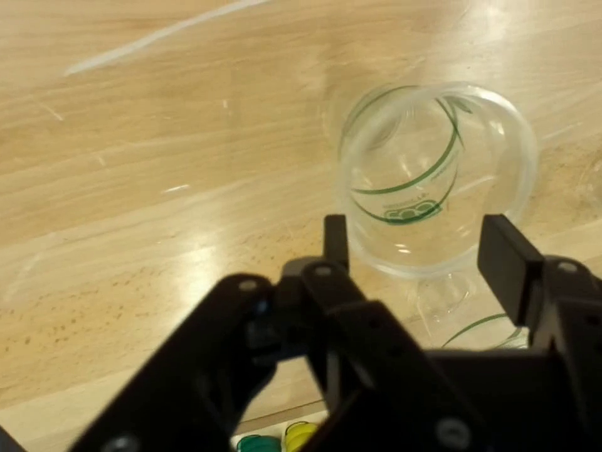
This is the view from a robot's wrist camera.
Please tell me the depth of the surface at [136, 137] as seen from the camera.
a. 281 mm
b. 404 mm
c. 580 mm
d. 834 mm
a.
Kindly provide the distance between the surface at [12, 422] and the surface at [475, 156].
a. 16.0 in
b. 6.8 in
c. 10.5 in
a.
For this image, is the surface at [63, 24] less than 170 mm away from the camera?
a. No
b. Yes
a.
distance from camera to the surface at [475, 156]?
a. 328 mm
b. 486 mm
a.
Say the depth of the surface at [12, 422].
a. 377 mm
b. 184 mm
a.
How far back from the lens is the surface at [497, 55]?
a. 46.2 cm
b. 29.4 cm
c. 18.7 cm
b.
